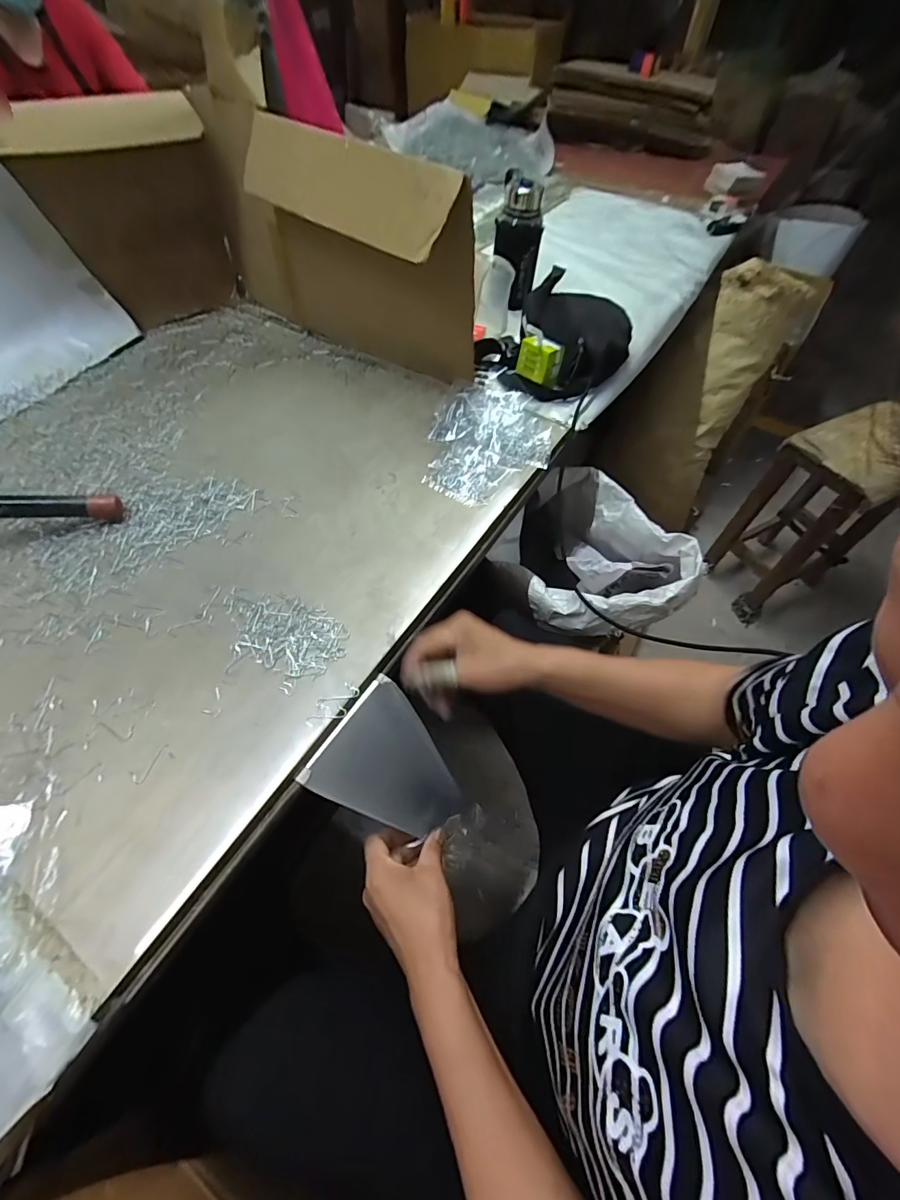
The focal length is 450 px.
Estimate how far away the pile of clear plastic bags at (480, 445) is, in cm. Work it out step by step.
Edge pixels: (427, 438), (554, 438)
Physical size ≈ 17.0 cm
Size in pixels = 554 - 427 = 127 px
Depth = focal length × physical size / size in pixels = 450 × 17.0 / 127 = 60.2 cm
